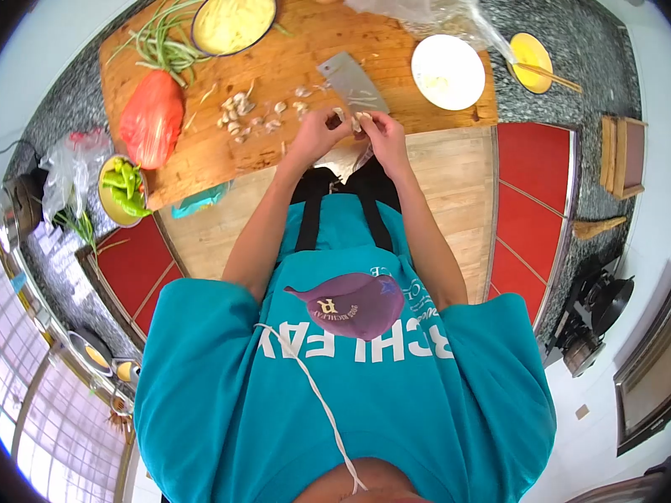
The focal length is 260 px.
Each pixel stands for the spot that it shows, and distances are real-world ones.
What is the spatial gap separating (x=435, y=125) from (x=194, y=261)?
156.9cm

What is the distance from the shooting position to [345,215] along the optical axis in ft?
1.54

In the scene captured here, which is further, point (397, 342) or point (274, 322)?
point (274, 322)

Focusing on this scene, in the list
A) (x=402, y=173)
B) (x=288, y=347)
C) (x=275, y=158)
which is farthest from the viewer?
(x=275, y=158)

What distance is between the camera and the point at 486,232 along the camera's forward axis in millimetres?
1463

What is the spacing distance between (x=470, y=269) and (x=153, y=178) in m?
1.77

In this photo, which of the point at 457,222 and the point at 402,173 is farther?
the point at 457,222

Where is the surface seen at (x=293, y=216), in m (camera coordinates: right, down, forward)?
(-0.081, -0.068, 0.487)

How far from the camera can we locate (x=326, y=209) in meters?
0.48

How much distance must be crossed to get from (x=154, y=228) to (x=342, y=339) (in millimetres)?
1491

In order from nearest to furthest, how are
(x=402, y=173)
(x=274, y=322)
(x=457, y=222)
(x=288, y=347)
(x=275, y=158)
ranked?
(x=288, y=347), (x=274, y=322), (x=402, y=173), (x=275, y=158), (x=457, y=222)

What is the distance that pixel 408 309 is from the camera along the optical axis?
10.56 inches

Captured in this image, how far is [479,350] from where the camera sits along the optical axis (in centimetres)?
24.4

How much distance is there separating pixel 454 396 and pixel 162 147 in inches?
24.56

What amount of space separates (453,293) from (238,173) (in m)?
0.51

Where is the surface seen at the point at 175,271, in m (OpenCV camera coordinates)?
(-1.001, 0.127, 1.382)

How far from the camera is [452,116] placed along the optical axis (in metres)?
0.50

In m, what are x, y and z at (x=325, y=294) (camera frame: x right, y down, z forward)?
(-0.012, 0.052, 0.308)

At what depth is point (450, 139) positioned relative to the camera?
118.7 centimetres

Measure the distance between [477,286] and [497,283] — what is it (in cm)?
15.4

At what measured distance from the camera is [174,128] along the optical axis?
0.41 metres

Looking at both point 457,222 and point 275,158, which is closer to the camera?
point 275,158

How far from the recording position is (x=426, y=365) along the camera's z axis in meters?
0.22
